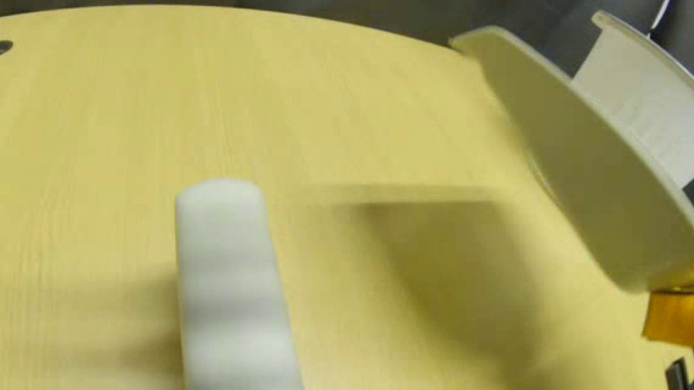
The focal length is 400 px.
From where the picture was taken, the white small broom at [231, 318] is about 0.110 metres away.
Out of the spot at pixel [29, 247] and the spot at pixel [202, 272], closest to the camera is the spot at pixel [202, 272].
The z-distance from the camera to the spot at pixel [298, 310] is 0.210 metres.
